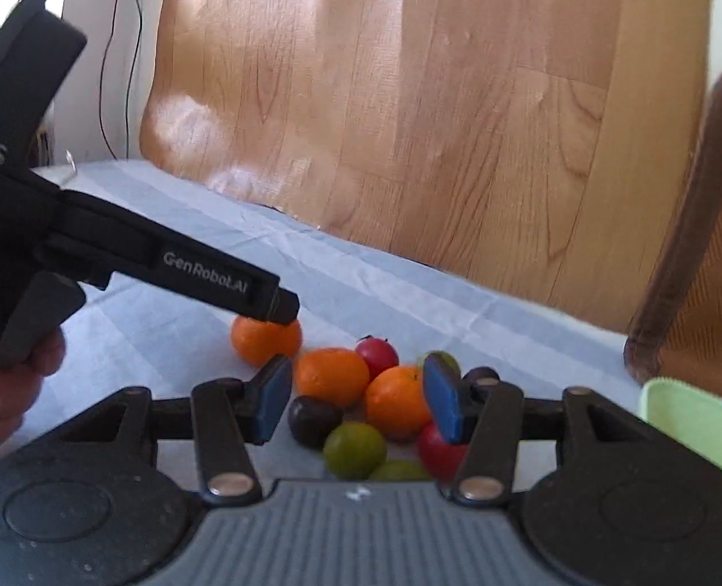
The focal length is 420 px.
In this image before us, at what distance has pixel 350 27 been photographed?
397 millimetres

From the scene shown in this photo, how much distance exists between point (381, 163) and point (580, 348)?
0.273 meters

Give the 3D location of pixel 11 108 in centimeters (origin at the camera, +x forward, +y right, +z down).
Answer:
(8.3, -10.3, -5.2)

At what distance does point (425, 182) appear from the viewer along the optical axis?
1.369 ft

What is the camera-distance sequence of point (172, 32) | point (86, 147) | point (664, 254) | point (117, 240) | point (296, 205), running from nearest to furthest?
point (117, 240) → point (664, 254) → point (296, 205) → point (172, 32) → point (86, 147)

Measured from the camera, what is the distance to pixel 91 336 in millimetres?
223

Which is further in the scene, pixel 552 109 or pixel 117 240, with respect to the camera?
pixel 552 109

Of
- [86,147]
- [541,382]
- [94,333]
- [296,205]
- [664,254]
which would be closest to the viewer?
[94,333]

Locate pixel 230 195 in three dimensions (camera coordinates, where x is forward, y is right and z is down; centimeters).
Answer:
(52.2, -17.0, -12.6)

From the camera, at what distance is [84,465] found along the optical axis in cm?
5.4

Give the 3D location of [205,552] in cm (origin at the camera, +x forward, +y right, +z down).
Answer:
(4.4, -1.9, 3.3)

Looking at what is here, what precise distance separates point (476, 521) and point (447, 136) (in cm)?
39.1

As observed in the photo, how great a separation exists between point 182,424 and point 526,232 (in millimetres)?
367

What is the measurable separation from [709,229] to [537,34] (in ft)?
0.761

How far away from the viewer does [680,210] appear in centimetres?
28.3

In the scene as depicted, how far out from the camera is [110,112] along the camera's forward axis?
2.091 ft

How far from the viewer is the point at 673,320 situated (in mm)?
315

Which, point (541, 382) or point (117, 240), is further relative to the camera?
point (541, 382)

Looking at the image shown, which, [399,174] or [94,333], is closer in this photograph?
[94,333]

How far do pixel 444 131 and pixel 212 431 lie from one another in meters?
0.381

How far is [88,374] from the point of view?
0.195 m

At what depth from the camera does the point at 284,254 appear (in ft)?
1.261

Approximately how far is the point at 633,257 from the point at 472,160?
18.2 cm
